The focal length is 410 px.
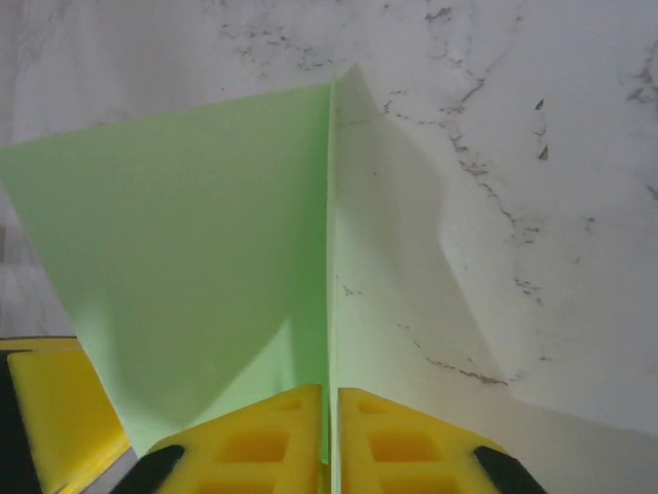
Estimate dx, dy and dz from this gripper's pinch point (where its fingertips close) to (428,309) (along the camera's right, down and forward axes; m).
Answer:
(0.024, -0.022, 0.006)

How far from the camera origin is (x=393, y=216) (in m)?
0.106

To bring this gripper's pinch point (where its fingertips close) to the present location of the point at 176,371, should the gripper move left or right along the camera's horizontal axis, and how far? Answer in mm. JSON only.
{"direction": "left", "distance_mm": 45}

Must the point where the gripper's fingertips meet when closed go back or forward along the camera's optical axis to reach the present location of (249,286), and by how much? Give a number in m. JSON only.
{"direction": "forward", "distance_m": 0.025}

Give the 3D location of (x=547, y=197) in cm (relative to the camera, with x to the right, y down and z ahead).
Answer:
(4.4, -1.1, 8.1)

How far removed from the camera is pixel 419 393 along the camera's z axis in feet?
0.326

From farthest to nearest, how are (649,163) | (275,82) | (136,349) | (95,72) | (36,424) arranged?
(95,72)
(275,82)
(136,349)
(36,424)
(649,163)

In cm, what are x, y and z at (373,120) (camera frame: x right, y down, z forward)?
(1.2, -3.6, 11.2)

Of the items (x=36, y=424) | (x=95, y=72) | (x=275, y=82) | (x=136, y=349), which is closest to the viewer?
(x=36, y=424)

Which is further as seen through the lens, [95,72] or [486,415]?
[95,72]

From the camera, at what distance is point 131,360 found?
0.116m

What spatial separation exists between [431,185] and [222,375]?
8.0cm

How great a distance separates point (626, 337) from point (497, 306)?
23 mm

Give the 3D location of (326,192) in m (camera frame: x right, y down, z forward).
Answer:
(-0.001, -0.017, 0.117)

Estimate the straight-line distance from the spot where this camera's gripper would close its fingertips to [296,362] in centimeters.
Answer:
2.6

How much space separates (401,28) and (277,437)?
102 mm

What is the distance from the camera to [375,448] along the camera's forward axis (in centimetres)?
7.1

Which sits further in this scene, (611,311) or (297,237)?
(297,237)

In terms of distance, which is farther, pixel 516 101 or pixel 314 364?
pixel 314 364

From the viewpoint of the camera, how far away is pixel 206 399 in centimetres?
12.0

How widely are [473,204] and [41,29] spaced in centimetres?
46.8

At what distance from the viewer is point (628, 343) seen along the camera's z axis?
72 millimetres

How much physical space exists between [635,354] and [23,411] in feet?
0.431

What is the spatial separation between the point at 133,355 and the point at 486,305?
9.7 centimetres

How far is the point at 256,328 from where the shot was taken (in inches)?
4.67

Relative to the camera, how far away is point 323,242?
11.6cm

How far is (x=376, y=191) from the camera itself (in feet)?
0.362
